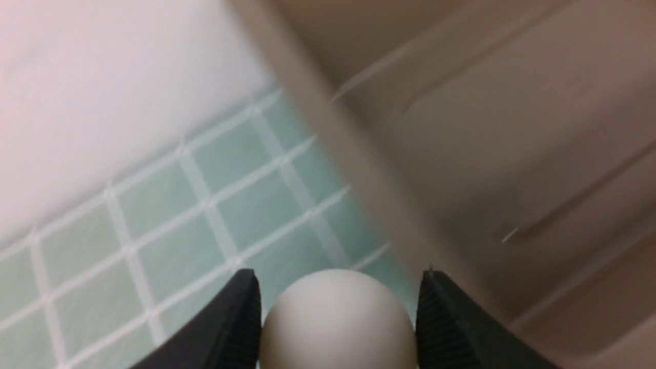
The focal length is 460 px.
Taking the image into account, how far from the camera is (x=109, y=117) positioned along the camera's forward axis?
0.25 metres

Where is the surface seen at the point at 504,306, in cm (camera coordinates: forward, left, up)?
(19.7, -7.4, -5.0)

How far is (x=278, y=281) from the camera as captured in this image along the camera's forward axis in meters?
0.22

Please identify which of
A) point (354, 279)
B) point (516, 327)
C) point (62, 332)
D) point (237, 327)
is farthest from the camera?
point (62, 332)

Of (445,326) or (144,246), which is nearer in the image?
(445,326)

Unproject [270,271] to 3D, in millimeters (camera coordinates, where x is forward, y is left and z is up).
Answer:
(227, 29, -40)

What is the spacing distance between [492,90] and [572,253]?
3.59 inches

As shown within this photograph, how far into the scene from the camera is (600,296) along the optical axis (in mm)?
191

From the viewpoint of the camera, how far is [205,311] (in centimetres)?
9.4

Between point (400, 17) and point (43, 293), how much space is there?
0.793 ft

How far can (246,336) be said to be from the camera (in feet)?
0.33

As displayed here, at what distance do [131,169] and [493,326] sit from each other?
235 mm

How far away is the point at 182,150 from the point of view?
0.27 meters

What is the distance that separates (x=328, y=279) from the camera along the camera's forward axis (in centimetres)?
11.3

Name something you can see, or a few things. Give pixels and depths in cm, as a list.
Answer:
- white table tennis ball (335,322): 10.2 cm

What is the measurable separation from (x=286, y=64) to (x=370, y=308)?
105 mm

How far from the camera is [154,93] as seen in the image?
0.830 feet
